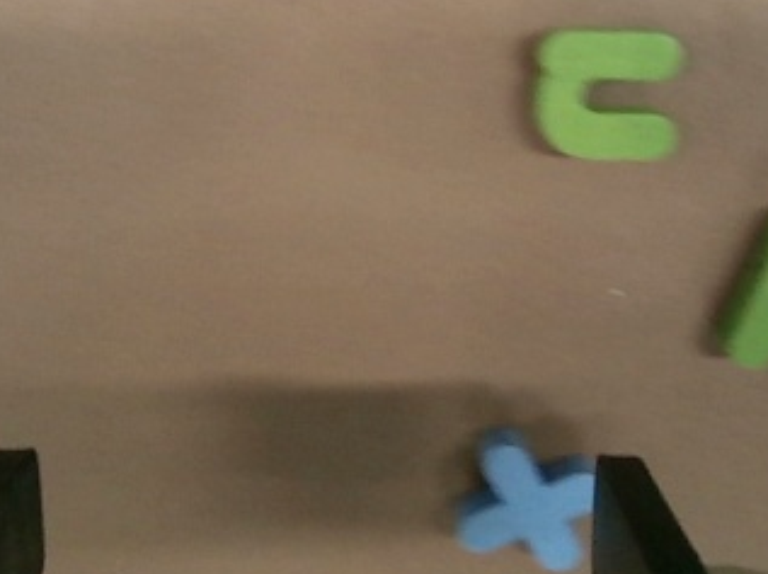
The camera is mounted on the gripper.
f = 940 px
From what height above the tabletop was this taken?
17.3 centimetres.
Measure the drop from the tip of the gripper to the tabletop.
2.4 centimetres.
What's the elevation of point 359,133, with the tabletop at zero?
0.0 centimetres.
